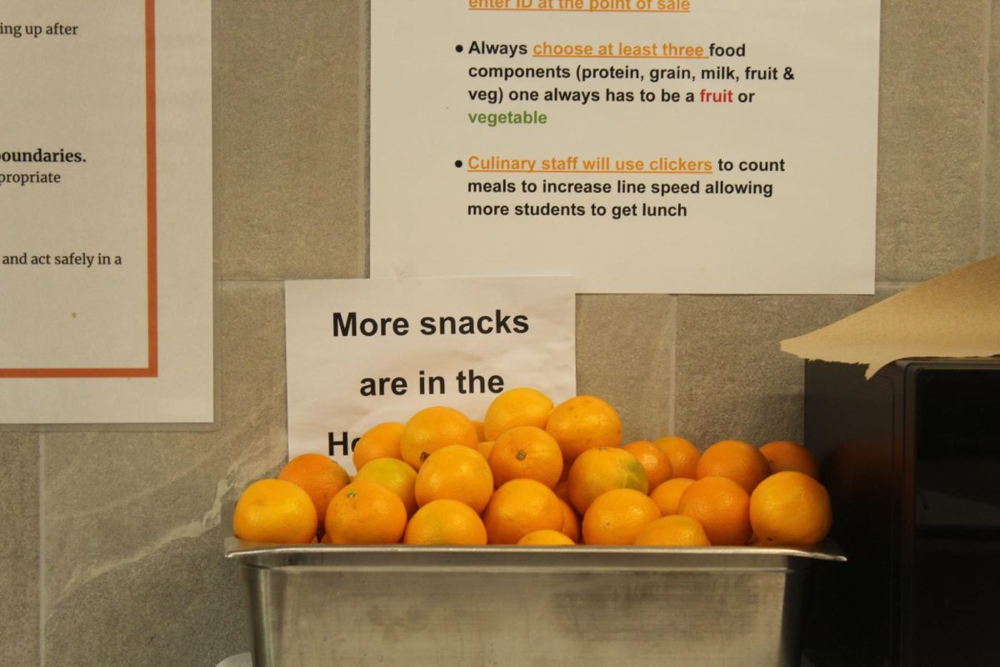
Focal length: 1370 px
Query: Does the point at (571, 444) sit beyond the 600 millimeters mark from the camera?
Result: Yes
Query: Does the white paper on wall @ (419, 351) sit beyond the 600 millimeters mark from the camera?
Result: Yes
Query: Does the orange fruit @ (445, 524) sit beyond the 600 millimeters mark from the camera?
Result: Yes
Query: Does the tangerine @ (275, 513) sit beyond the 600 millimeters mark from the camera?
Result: Yes
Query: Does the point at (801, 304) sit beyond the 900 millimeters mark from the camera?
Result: Yes
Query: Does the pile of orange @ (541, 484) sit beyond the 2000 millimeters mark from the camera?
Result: No
